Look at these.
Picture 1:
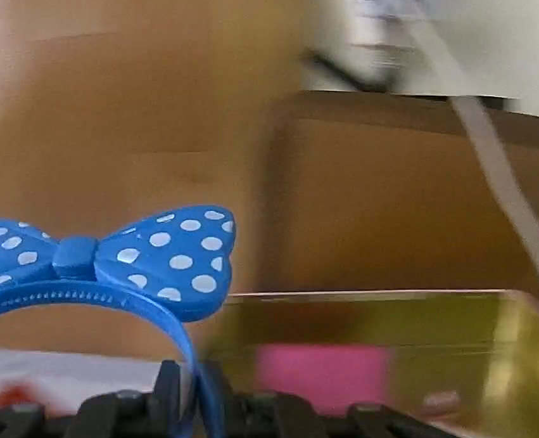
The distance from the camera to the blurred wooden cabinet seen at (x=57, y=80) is 41 cm.
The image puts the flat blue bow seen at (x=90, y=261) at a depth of 17 cm.
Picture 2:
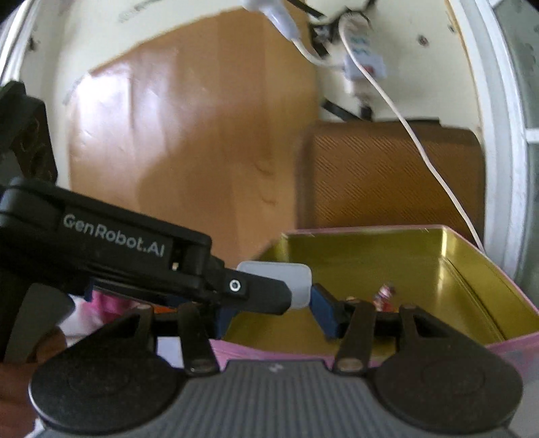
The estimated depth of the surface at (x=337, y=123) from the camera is 35 cm.
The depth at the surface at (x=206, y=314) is 9 cm.
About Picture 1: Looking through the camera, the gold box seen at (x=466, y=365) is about 42 cm away.
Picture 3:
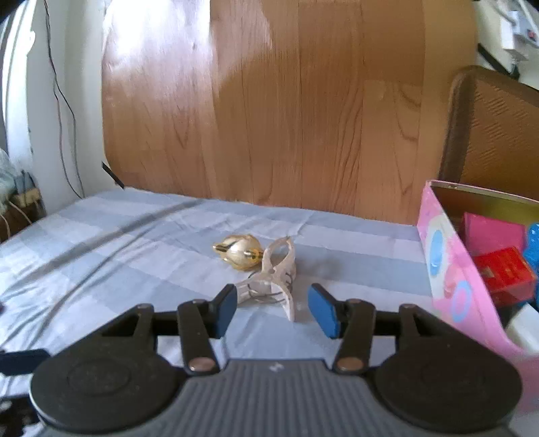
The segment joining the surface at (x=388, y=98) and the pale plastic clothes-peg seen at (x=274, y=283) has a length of 29 cm.
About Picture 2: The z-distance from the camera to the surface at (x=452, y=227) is 34 cm.
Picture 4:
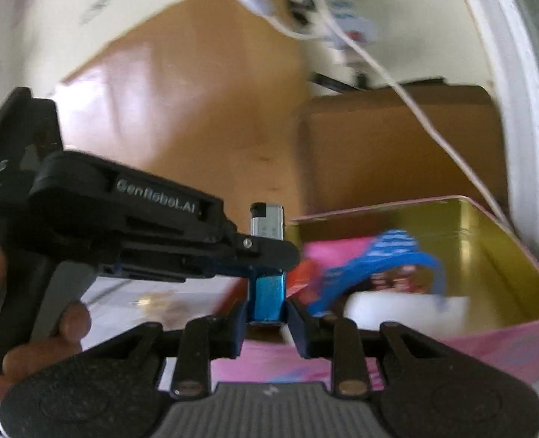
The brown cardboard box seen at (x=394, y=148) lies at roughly 38 cm from the camera.
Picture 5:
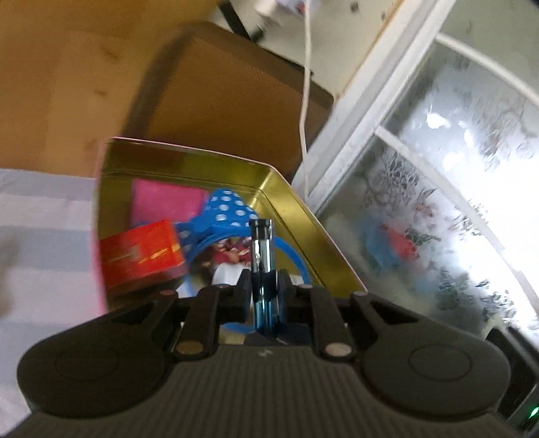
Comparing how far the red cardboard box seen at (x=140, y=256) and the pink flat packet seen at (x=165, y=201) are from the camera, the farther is the pink flat packet.
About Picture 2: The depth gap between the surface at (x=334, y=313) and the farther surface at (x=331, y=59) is 24 cm.
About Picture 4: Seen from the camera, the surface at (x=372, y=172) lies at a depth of 41 cm.
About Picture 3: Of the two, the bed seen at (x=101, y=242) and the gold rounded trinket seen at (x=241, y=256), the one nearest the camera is the gold rounded trinket.
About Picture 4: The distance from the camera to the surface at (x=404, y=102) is 35 cm.
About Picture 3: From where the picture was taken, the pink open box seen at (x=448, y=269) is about 16 cm away.
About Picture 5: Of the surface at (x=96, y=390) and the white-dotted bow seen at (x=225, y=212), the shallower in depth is the surface at (x=96, y=390).
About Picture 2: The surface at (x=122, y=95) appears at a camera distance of 43 cm.
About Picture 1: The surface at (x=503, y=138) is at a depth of 43 cm.
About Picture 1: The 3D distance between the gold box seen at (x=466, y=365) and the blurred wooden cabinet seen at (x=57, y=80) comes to 49 cm.
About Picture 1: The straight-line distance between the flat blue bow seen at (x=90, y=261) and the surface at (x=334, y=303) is 31 cm.
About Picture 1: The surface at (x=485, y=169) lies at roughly 43 cm from the camera.
